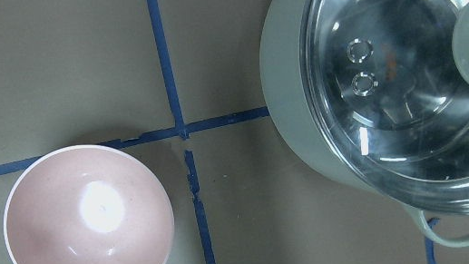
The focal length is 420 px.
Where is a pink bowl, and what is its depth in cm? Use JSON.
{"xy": [89, 223], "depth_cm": 42.7}
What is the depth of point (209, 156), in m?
0.431
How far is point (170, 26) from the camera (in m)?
0.408
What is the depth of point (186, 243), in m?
0.446
